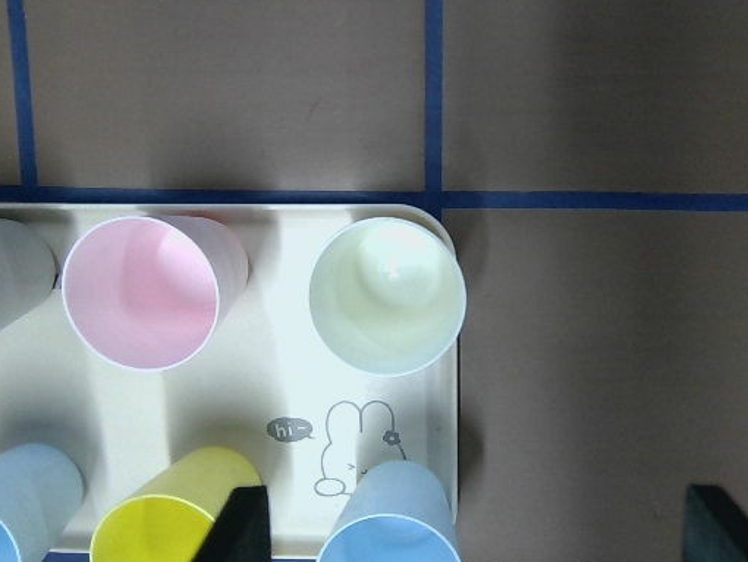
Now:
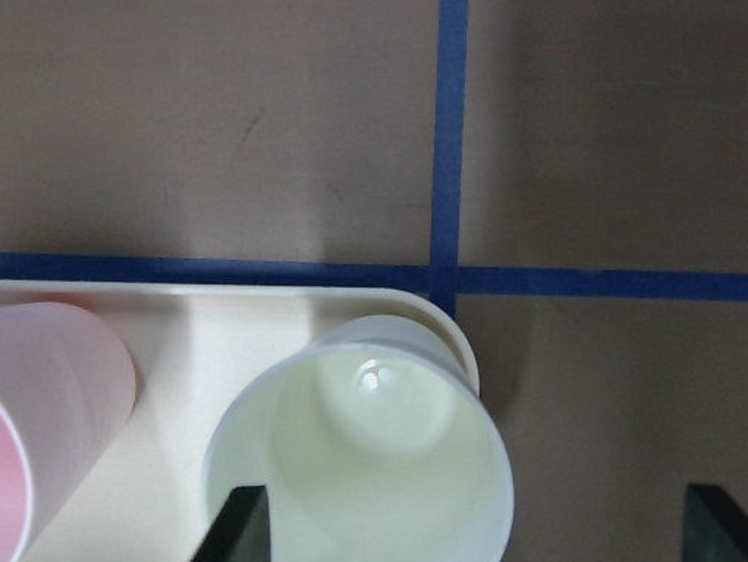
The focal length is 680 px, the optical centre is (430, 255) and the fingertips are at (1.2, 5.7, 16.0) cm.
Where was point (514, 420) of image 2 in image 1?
[480, 285]
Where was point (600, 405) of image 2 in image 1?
[534, 276]
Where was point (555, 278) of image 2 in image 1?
[502, 197]
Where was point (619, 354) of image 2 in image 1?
[544, 243]
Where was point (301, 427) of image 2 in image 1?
[350, 288]
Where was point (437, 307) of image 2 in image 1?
[429, 214]
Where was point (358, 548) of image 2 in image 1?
[387, 344]
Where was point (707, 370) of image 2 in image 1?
[600, 252]
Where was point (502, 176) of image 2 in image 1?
[468, 135]
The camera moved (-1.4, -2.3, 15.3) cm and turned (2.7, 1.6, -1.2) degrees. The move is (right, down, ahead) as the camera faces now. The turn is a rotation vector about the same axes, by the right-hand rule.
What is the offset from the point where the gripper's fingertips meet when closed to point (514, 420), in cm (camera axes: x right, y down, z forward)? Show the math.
Match in image 1: (480, 285)
Lens distortion: small
With the camera's turn undone = (480, 285) rotated by (-2.7, -1.6, 1.2) degrees = (460, 318)
Parallax in y = 318 − 420 = -102 px
Pixels from centre = 318 − 255 = 63 px
Depth = (focal length × move down − pixels from centre × move ahead) / parallax = (680 × (-2.3) − 63 × 15.3) / (-102) = (-1564 − 963.9) / (-102) = -2527.9 / (-102) = 24.8 cm
Right of the camera = (x − centre x) × depth / focal length = (514 − 430) × 24.8 / 680 = 3.1 cm
Down from the camera = (y − centre y) × depth / focal length = (420 − 255) × 24.8 / 680 = 6.0 cm
Offset = (right, down, depth) − fingertips = (3.1, 6.0, 24.8) − (1.2, 5.7, 16.0) = (1.9, 0.3, 8.8) cm
If I closed now, would that point be between the fingertips? no
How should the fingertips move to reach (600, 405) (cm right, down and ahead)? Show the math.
Match in image 1: (534, 276)
Lens distortion: small
With the camera's turn undone = (534, 276) rotated by (-2.7, -1.6, 1.2) degrees = (514, 310)
Parallax in y = 310 − 405 = -95 px
Pixels from centre = 310 − 255 = 55 px
Depth = (focal length × move down − pixels from centre × move ahead) / parallax = (680 × (-2.3) − 55 × 15.3) / (-95) = (-1564 − 841.5) / (-95) = -2405.5 / (-95) = 25.3 cm
Right of the camera = (x − centre x) × depth / focal length = (600 − 430) × 25.3 / 680 = 6.3 cm
Down from the camera = (y − centre y) × depth / focal length = (405 − 255) × 25.3 / 680 = 5.6 cm
Offset = (right, down, depth) − fingertips = (6.3, 5.6, 25.3) − (1.2, 5.7, 16.0) = (5.1, -0.1, 9.3) cm
If I closed now, would that point be between the fingertips? no
